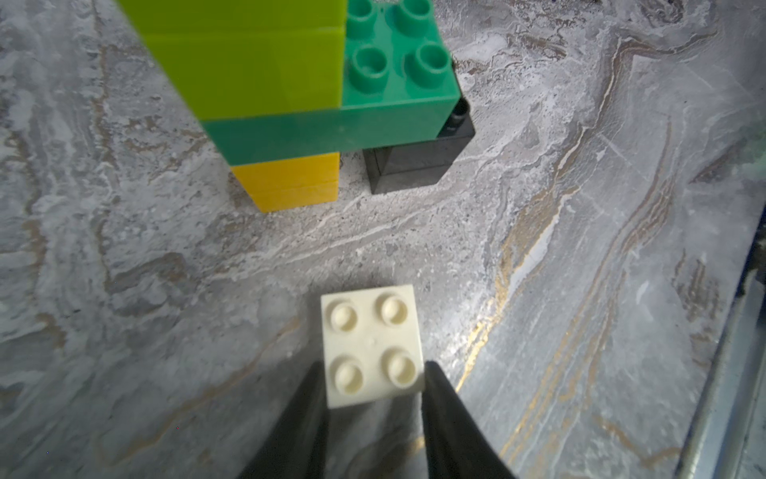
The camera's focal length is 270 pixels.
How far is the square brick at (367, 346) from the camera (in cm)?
8.8
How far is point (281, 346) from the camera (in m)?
0.098
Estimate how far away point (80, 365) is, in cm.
8.6
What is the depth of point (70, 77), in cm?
10.8
